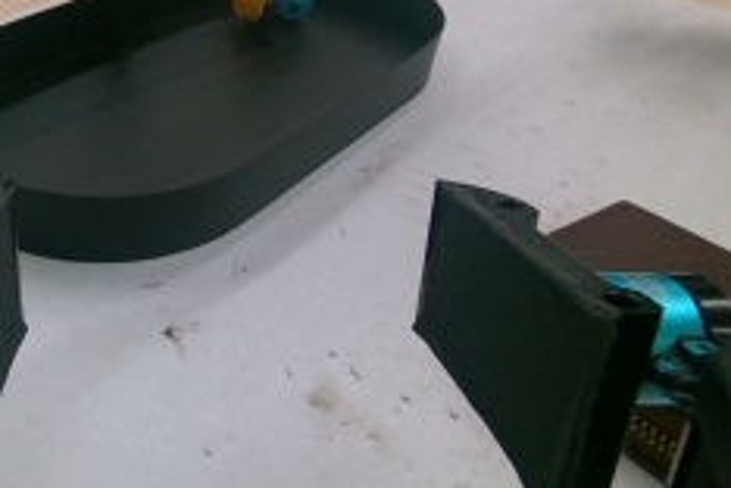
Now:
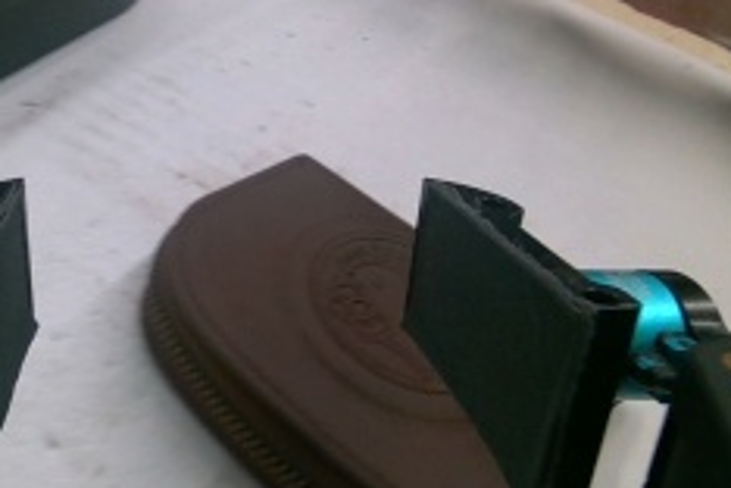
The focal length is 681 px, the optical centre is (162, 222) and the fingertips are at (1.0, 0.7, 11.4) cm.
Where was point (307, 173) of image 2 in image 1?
[632, 216]
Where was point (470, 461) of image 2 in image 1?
out of view
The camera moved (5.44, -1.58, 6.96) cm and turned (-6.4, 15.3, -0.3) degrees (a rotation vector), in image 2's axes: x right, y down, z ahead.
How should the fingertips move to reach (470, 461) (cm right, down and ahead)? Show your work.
In image 1: out of view, so can't triangulate
Depth ≈ 14.0 cm
Right of the camera = (x - centre x) · depth / focal length = (470 - 162) · 14.0 / 681 = 6.3 cm
Down from the camera = (y - centre y) · depth / focal length = (461 - 222) · 14.0 / 681 = 4.9 cm
Offset = (right, down, depth) - fingertips = (6.3, 4.9, 14.0) - (1.0, 0.7, 11.4) = (5.3, 4.2, 2.6) cm
Between the fingers? no
